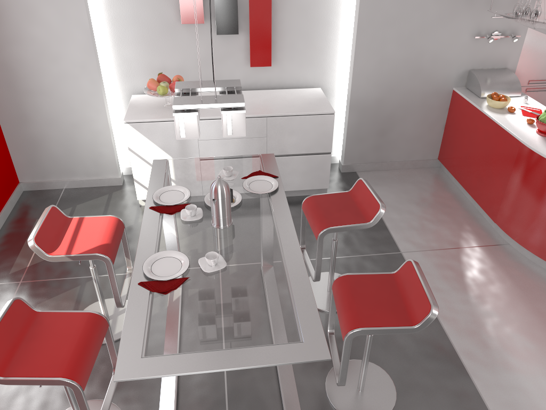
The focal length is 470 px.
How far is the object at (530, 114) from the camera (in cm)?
412.5
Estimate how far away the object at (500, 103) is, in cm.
422.5
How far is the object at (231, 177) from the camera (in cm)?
292.0
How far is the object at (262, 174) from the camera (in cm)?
293.8
